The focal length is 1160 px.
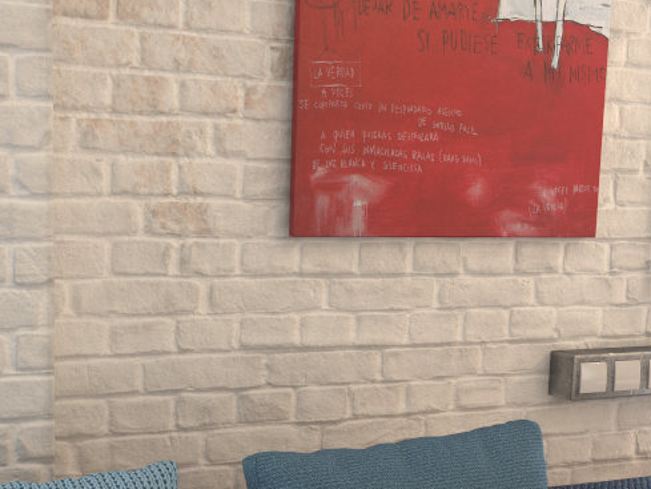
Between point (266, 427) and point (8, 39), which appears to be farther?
point (266, 427)

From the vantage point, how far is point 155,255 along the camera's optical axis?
84.7 inches

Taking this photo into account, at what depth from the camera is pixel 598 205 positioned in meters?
2.64

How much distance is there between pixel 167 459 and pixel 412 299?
61 centimetres

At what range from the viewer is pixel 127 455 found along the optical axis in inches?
84.4

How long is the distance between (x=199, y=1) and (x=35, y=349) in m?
0.72

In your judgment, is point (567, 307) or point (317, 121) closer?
point (317, 121)

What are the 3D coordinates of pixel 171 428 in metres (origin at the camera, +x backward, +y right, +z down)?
(-2.18, -0.29, 0.35)

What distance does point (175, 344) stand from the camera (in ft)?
7.15

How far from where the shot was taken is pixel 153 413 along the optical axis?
7.10ft

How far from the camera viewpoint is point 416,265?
7.95 ft

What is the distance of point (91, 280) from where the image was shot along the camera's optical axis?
6.87ft

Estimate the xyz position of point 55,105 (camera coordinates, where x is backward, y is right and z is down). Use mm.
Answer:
(-2049, -475, -241)

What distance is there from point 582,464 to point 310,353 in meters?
0.77

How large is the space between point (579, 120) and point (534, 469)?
0.94 m

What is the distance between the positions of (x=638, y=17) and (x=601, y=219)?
0.44m

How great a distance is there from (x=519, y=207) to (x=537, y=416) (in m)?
0.48

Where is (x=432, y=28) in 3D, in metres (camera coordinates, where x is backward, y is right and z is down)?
(-2.37, 0.21, -0.42)

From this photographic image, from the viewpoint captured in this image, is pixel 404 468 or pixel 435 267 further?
pixel 435 267

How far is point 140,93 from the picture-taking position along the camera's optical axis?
212 cm

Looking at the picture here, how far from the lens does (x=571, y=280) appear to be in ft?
8.60

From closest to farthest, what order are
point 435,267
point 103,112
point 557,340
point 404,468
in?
point 404,468 < point 103,112 < point 435,267 < point 557,340

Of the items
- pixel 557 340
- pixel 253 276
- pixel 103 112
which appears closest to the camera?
pixel 103 112
